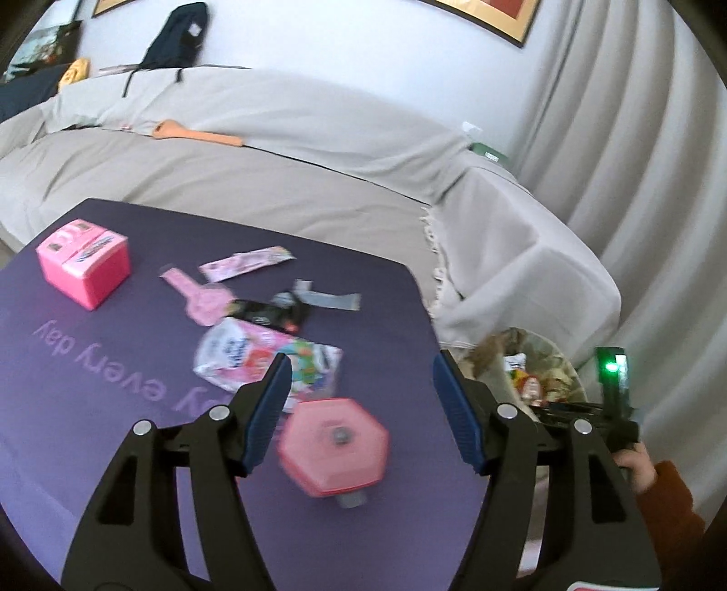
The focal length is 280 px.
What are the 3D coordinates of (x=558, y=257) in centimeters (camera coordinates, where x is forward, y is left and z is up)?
(33.7, -29.2, 4.9)

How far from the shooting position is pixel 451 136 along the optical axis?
78.5 centimetres

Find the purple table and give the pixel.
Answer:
(113, 410)

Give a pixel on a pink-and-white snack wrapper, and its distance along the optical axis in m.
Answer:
[263,356], 0.217 m

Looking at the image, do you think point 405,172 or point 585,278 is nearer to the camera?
point 585,278

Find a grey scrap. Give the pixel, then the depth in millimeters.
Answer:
(326, 297), 272 millimeters

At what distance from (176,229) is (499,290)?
1.519 feet

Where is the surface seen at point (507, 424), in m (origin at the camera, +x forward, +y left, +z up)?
(0.065, -0.042, -0.038)

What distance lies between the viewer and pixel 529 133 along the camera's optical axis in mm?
815

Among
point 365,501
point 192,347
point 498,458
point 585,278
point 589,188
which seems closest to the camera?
point 498,458

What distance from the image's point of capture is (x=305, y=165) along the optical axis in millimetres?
757

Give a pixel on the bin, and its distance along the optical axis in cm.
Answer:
(540, 368), 39.6 cm

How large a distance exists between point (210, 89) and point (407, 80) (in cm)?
75.6

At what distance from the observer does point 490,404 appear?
0.08 meters

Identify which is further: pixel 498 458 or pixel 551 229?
pixel 551 229

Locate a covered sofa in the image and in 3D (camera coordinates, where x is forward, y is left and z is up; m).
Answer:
(273, 151), at (0.795, 0.283, 0.453)

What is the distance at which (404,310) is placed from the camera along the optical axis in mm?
342

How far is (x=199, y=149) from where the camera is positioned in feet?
2.11

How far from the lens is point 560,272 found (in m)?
0.35

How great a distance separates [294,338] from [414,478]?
0.508 feet

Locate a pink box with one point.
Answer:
(84, 267)

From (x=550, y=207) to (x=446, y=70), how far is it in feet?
2.27

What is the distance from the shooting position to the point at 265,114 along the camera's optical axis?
0.76 m
